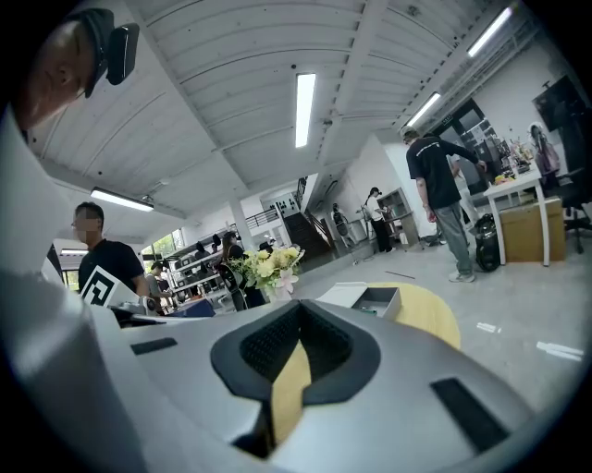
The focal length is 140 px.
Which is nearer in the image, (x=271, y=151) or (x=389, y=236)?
(x=271, y=151)

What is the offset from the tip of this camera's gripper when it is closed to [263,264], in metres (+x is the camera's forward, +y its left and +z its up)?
(0.317, 0.112, -0.051)

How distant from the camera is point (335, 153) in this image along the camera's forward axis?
330.6 cm

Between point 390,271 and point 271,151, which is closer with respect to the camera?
point 390,271

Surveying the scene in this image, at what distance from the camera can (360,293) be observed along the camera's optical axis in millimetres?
392

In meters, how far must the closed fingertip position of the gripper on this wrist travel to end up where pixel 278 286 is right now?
0.309

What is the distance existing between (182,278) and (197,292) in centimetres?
63.7

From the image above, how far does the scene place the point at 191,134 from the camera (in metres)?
1.366

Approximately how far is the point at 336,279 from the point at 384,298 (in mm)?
2637

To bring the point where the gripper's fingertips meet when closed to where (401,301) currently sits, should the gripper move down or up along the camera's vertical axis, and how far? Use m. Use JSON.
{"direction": "down", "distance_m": 0.162}

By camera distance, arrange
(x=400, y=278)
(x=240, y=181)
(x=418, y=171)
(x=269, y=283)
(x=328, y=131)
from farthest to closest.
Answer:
1. (x=240, y=181)
2. (x=328, y=131)
3. (x=400, y=278)
4. (x=418, y=171)
5. (x=269, y=283)

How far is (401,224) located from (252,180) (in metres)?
3.624

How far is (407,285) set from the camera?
405 millimetres

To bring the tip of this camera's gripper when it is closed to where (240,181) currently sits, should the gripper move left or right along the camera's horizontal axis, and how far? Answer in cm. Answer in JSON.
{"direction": "left", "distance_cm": 128.8}

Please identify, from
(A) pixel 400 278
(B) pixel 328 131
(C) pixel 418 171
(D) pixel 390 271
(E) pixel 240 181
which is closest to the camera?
(C) pixel 418 171

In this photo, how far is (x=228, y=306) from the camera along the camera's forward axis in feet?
7.070

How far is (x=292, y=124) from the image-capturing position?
2.002 m

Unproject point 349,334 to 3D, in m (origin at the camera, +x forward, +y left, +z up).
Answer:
(0.064, -0.026, -0.057)

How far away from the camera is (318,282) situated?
3119 mm

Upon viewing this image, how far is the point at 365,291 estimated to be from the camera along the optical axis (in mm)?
426

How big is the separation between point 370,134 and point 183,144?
3799mm

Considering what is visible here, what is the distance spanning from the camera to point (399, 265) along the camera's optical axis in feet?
6.762

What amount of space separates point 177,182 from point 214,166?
2.624ft

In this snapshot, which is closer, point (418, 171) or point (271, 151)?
point (418, 171)

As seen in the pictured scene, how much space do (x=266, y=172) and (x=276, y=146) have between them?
85.5 centimetres

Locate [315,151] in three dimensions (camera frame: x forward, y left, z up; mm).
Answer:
(3039, -359, 1938)

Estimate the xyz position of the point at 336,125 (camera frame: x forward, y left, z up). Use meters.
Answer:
(2.111, -0.640, 1.936)
